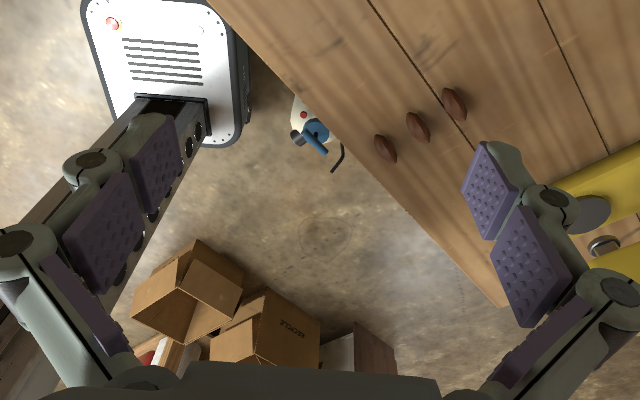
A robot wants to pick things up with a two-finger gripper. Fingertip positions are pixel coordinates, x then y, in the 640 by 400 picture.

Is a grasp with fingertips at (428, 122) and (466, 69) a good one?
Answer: No

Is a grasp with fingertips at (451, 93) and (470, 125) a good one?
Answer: No

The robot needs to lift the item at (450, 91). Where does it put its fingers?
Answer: [[437, 115], [468, 87]]

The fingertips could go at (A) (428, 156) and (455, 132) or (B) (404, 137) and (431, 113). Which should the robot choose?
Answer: B

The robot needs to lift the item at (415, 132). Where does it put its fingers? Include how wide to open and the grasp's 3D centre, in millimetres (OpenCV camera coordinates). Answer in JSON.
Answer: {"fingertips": [[404, 137], [432, 112]], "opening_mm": 42, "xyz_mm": [113, -86, 433]}

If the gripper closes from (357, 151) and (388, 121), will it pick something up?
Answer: No

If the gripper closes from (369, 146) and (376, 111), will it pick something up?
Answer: No

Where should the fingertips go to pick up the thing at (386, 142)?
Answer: [[370, 154], [400, 137]]

